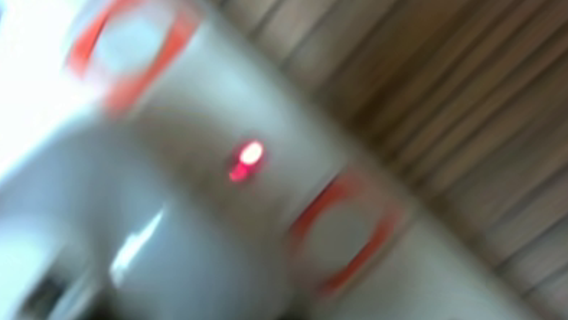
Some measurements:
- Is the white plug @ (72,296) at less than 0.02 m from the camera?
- nope
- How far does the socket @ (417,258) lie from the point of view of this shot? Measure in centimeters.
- 9.2 cm
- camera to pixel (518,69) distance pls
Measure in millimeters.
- 100 mm
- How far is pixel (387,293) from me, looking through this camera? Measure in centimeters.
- 9.2 cm
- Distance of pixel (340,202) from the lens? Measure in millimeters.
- 92 mm
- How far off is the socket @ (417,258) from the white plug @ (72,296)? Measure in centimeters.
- 6.2 cm
